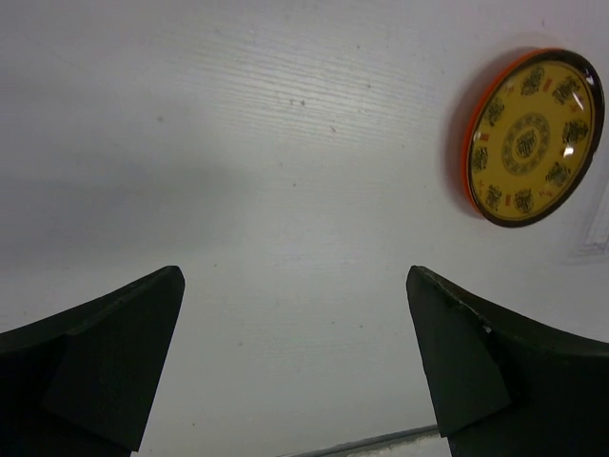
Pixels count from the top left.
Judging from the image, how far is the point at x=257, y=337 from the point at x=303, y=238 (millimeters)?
95 mm
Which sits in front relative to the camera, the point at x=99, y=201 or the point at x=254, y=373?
The point at x=99, y=201
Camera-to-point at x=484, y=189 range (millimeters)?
328 mm
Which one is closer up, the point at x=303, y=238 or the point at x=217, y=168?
The point at x=217, y=168
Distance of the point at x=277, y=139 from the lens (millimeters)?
260 mm
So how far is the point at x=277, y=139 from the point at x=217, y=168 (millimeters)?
46 mm
